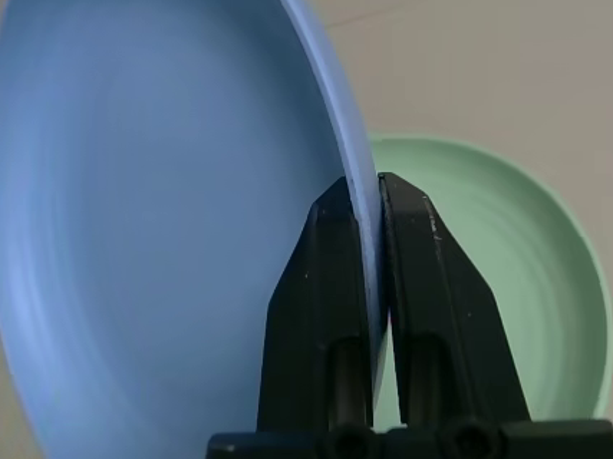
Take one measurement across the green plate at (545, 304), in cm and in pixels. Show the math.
Physical size: about 12.8 cm
Edges: (443, 141), (606, 402)
Size in pixels = sqrt((606 - 443)^2 + (402 - 141)^2) = 308 px
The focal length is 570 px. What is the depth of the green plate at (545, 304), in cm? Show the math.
Distance = focal length * physical size / size in pixels = 570 * 12.8 / 308 = 23.7 cm
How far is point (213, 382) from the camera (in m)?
0.172
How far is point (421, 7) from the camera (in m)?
0.397
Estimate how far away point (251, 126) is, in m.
0.164
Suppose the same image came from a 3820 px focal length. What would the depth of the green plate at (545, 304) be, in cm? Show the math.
Distance = focal length * physical size / size in pixels = 3820 * 12.8 / 308 = 158.8 cm
